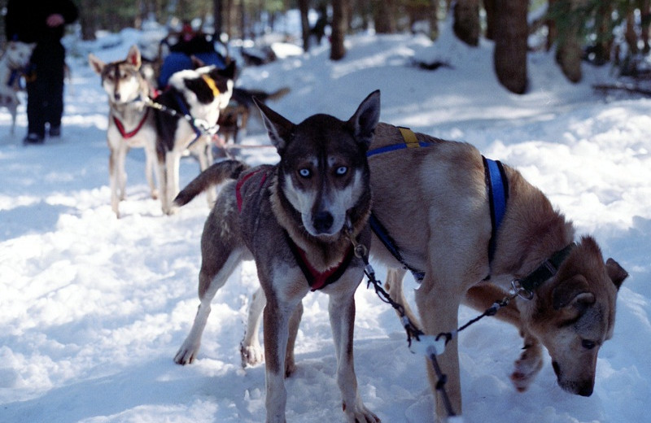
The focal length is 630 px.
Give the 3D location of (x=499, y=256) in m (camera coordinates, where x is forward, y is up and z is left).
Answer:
(2.98, -0.21, -0.82)

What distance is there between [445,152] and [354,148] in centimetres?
65

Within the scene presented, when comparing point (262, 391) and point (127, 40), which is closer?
point (262, 391)

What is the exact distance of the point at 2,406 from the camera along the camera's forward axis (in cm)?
323

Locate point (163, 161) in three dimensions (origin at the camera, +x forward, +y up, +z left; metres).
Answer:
(7.19, 0.57, 1.85)

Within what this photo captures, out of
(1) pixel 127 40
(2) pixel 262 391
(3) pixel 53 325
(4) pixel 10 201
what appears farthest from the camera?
(1) pixel 127 40

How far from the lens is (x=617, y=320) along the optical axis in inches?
141

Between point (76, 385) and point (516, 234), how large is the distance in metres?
2.47

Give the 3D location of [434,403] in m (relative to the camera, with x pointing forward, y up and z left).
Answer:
(3.03, -0.92, -0.52)

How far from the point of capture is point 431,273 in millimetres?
3041

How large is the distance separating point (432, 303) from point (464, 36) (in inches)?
481

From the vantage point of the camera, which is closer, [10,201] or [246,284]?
[246,284]

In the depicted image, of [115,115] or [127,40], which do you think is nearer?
[115,115]

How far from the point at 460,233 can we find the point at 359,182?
1.79 feet

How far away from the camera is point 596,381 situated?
3.09 metres

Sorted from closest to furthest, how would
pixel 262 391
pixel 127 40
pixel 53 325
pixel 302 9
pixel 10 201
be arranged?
pixel 262 391 → pixel 53 325 → pixel 10 201 → pixel 302 9 → pixel 127 40

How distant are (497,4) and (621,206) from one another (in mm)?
7924

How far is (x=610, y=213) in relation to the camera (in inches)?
198

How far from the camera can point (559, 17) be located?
991cm

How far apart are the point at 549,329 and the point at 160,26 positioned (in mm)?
46710

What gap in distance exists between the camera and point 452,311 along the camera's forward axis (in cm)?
298

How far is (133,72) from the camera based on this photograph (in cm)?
761

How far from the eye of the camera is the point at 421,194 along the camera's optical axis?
3.18 m
